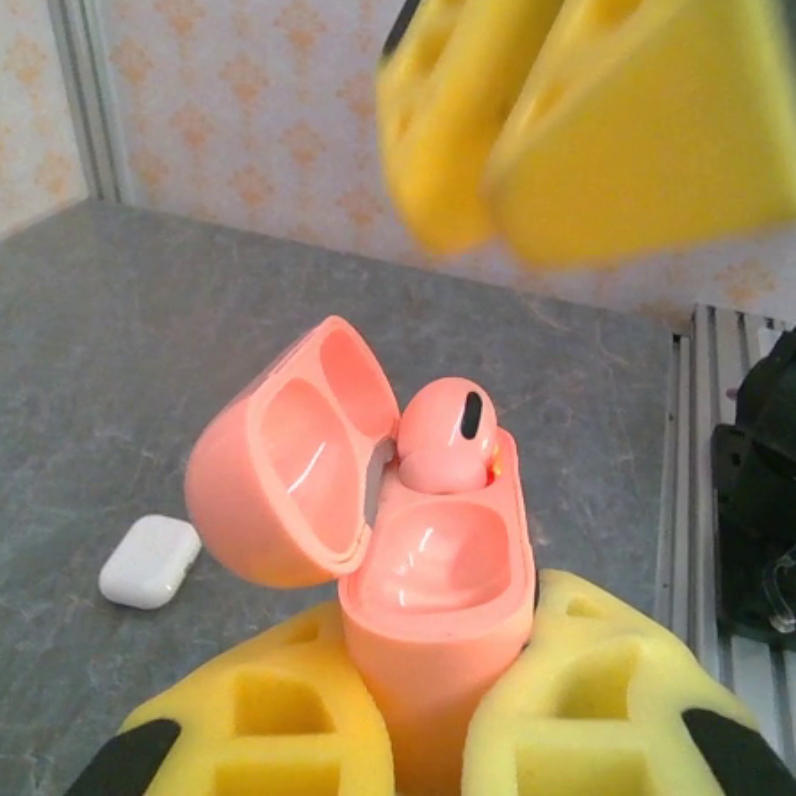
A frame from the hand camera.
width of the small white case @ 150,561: 4.6 cm
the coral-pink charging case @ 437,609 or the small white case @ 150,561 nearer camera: The coral-pink charging case
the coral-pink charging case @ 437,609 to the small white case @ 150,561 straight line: 37.3 cm
